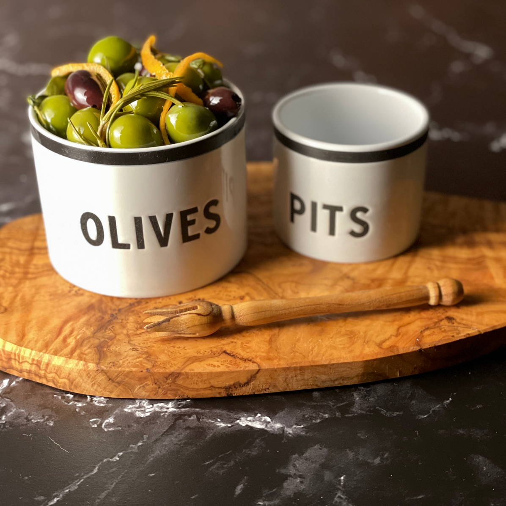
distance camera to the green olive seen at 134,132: 53.0 cm
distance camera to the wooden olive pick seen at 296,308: 55.0 cm
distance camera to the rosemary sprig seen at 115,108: 53.2 cm
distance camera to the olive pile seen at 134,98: 53.8 cm
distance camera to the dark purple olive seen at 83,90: 54.7 cm
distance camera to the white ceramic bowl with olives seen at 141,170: 53.6 cm
